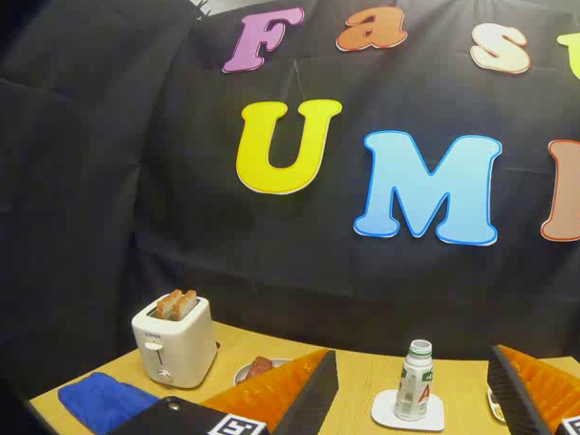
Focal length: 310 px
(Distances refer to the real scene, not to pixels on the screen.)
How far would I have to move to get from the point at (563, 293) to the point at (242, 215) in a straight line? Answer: 0.950 m
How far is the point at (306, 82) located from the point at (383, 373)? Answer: 0.946 m
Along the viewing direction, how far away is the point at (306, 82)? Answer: 0.863 m
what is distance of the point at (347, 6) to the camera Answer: 0.827 m
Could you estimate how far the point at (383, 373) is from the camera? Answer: 0.682 m
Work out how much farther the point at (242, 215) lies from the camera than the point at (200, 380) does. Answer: 0.316 m
